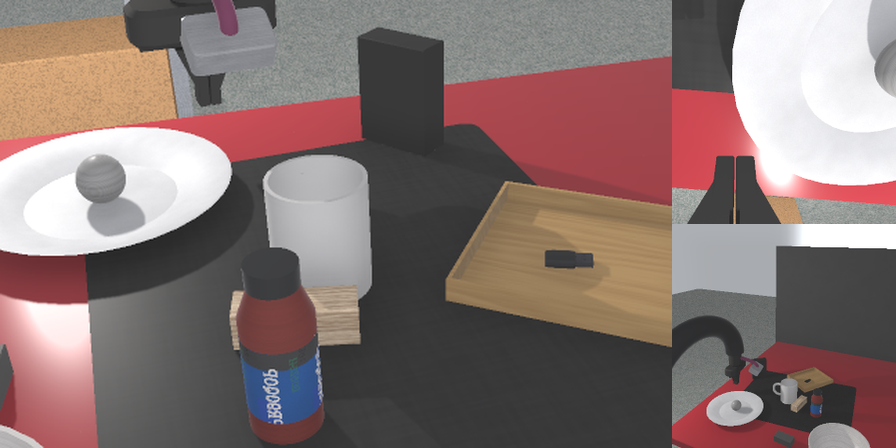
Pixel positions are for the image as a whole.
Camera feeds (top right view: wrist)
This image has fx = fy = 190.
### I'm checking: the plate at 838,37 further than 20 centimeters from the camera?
no

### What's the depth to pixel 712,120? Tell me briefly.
Close to 14.3 centimeters.

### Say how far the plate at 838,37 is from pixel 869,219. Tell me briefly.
Approximately 182.6 centimeters.

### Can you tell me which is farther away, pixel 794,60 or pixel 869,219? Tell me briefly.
Pixel 869,219, I'd say.

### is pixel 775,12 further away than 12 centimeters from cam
no

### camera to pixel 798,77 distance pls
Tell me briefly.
13.5 centimeters, roughly.

